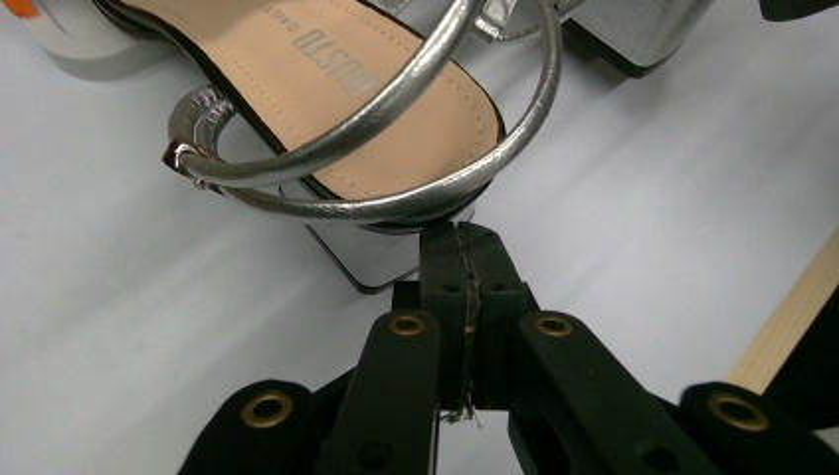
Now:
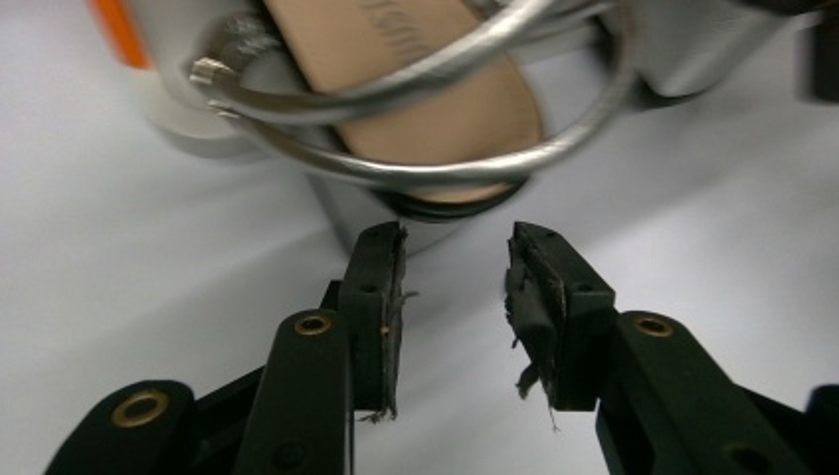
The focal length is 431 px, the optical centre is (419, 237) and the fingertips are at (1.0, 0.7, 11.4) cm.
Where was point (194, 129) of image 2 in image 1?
[84, 51]
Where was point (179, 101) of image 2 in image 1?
[69, 36]
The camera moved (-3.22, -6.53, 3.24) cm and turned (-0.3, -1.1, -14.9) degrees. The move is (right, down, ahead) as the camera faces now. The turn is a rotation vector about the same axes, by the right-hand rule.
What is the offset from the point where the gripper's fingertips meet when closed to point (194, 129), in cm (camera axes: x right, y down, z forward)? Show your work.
Match in image 1: (84, 51)
Lens distortion: small
Without the rotation = (84, 51) rotated by (0.3, 1.1, 14.9) degrees = (154, -27)
Disparity in y = -27 - 129 = -156 px
Pixels from centre = -27 - 237 = -264 px
Depth = (focal length * move down - pixels from centre * move ahead) / disparity = (431 * (-6.53) - (-264) * 3.24) / (-156) = (-2814.43 - (-855.36)) / (-156) = -1959.07 / (-156) = 12.6 cm
Right of the camera = (x - centre x) * depth / focal length = (194 - 419) * 12.6 / 431 = -6.6 cm
Down from the camera = (y - centre y) * depth / focal length = (129 - 237) * 12.6 / 431 = -3.2 cm
From the fingertips = (right, down, depth) - fingertips = (-6.6, -3.2, 12.6) - (1.0, 0.7, 11.4) = (-7.6, -3.9, 1.2) cm
Is that point where the fingertips would close? no
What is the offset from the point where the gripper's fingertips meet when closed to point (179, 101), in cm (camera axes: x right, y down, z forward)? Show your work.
Match in image 1: (69, 36)
Lens distortion: small
Without the rotation = (69, 36) rotated by (0.3, 1.1, 14.9) degrees = (144, -45)
Disparity in y = -45 - 101 = -146 px
Pixels from centre = -45 - 237 = -282 px
Depth = (focal length * move down - pixels from centre * move ahead) / disparity = (431 * (-6.53) - (-282) * 3.24) / (-146) = (-2814.43 - (-913.68)) / (-146) = -1900.75 / (-146) = 13.0 cm
Right of the camera = (x - centre x) * depth / focal length = (179 - 419) * 13.0 / 431 = -7.2 cm
Down from the camera = (y - centre y) * depth / focal length = (101 - 237) * 13.0 / 431 = -4.1 cm
From the fingertips = (right, down, depth) - fingertips = (-7.2, -4.1, 13.0) - (1.0, 0.7, 11.4) = (-8.2, -4.8, 1.6) cm
Is that point where the fingertips would close? no
